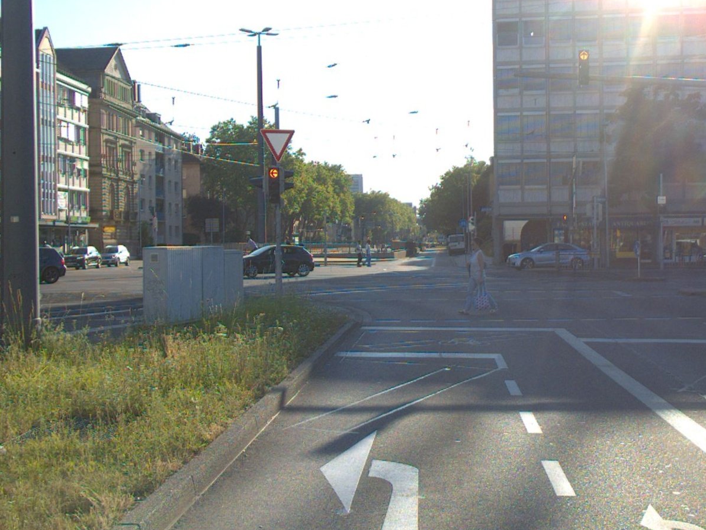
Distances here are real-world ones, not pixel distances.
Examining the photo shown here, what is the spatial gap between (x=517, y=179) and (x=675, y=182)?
1054 cm

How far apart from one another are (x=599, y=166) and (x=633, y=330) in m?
47.6

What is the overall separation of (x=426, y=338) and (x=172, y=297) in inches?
163

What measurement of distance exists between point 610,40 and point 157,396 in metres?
61.1

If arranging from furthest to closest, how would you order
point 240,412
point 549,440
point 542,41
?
point 542,41 → point 240,412 → point 549,440

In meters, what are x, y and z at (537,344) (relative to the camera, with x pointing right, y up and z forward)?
(2.81, -1.16, 14.46)

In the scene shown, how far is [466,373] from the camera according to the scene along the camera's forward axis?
37.1ft

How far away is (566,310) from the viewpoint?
21188mm

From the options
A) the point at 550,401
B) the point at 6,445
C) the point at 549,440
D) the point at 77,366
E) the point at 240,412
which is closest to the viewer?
the point at 6,445

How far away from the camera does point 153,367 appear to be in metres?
9.15

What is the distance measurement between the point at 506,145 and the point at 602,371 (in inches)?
2162

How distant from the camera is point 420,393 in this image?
9.85 meters

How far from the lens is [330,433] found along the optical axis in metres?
7.87

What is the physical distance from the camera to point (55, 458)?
6476 millimetres

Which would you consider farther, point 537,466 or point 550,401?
point 550,401

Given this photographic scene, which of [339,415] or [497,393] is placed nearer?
[339,415]

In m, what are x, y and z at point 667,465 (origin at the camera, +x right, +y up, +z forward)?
(2.24, -1.36, 6.72)

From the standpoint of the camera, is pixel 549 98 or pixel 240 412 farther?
pixel 549 98

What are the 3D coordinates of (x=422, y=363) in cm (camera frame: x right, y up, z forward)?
(90, -121, 1230)

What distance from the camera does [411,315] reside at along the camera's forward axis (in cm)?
2042

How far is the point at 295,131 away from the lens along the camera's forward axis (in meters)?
22.7

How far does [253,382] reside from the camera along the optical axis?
30.8 feet

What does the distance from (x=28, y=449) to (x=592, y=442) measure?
13.6 ft
